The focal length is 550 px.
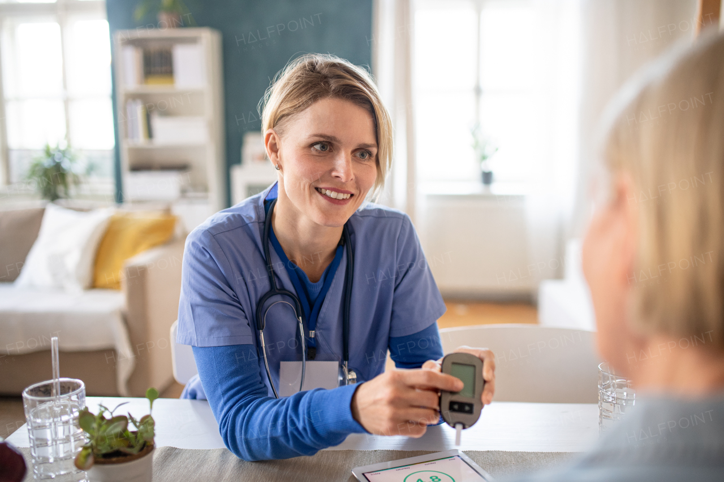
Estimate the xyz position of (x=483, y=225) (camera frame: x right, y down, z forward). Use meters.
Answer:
(0.94, -0.12, 4.25)

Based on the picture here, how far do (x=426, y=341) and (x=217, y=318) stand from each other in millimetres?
468

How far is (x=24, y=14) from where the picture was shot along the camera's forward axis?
4.74m

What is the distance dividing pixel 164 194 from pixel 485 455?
3.92 metres

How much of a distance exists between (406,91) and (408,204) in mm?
858

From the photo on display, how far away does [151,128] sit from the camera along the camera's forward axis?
167 inches

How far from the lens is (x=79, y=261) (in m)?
2.72

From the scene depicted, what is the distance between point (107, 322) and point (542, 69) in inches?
134

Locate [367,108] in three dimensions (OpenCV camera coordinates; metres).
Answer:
(0.01, -0.28, 1.16)

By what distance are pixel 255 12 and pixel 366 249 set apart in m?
3.66

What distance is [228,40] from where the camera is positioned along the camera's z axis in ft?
14.3

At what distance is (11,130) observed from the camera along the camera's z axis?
4.93 m

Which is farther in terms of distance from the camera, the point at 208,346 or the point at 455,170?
the point at 455,170

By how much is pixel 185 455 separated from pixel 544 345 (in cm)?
87

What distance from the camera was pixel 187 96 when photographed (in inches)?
175

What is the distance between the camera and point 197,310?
104 cm

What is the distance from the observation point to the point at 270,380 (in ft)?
3.57

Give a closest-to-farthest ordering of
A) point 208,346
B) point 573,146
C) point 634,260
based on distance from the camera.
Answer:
point 634,260
point 208,346
point 573,146

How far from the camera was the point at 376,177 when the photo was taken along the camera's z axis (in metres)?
1.25

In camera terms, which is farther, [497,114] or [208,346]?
[497,114]

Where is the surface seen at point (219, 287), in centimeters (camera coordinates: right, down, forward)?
(-28, 9, 107)

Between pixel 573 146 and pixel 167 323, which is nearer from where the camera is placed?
pixel 167 323

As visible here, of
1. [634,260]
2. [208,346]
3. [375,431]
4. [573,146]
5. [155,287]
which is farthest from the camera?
[573,146]
